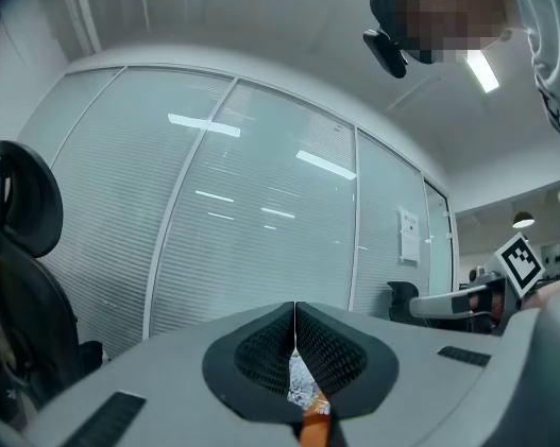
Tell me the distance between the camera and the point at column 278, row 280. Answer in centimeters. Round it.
That's 87 cm.
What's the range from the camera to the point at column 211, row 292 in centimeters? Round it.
It's roughly 76 cm from the lens.
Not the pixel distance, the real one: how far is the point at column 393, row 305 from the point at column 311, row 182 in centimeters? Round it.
That's roughly 105 cm.
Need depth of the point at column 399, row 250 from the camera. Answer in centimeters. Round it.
About 120 cm from the camera.
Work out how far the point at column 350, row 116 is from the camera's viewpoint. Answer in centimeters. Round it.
About 141 cm.
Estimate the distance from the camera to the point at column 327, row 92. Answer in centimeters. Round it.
Around 140 cm.
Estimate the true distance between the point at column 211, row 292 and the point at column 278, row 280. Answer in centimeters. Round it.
36 cm or so.
